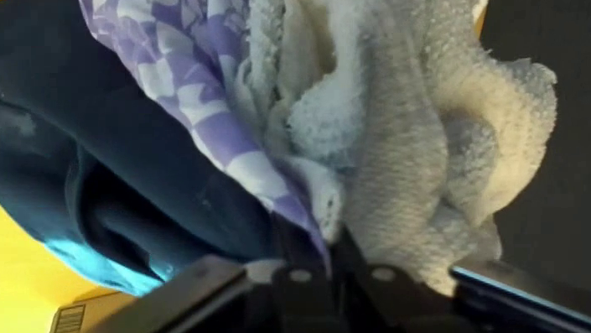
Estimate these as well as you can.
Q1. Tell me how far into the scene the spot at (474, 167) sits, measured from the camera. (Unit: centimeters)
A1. The depth is 18.0 cm.

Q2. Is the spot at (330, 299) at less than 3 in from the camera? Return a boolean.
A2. false

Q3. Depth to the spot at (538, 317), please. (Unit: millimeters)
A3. 117 mm.

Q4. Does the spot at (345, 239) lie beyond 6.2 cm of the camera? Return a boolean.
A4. true

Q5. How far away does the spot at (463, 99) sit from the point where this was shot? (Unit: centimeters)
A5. Its depth is about 18.2 cm.

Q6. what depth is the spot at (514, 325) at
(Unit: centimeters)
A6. Maybe 11.9 cm.

